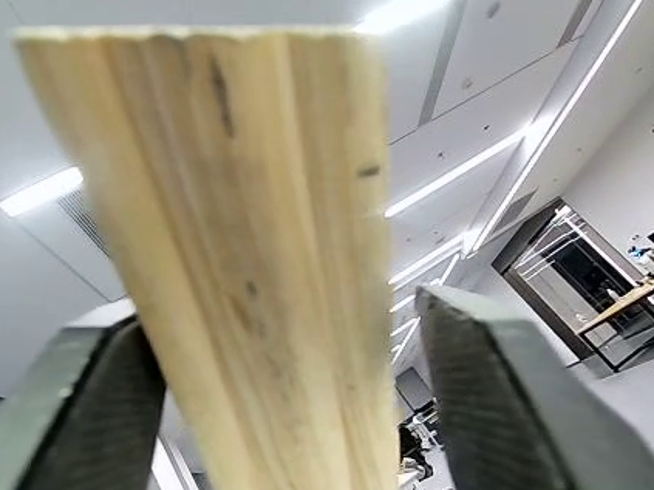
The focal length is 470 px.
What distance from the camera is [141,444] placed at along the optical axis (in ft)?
0.253

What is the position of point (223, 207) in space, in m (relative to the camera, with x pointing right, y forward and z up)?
(-0.015, 0.066, 0.005)

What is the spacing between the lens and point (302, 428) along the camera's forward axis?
0.086 m

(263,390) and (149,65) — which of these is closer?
(149,65)

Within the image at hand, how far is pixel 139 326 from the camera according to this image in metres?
0.079

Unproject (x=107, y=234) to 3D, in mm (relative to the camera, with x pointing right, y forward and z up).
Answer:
(-33, 70, 2)

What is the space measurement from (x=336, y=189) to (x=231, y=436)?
0.166ft

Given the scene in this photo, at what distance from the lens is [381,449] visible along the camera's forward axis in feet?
0.320

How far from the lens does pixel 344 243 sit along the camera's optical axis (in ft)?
0.239

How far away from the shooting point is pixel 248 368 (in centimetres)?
7.9

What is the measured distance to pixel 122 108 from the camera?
59mm

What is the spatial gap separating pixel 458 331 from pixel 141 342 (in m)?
0.054

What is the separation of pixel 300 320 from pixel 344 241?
15 millimetres

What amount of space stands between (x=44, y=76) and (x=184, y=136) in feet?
0.062

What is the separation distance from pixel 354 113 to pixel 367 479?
7.6cm

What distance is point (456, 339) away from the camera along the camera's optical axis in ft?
0.260

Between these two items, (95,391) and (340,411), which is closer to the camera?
(95,391)

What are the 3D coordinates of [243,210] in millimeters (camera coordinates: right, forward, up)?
(-12, 67, 5)

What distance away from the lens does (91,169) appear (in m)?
0.064

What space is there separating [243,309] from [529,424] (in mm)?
43
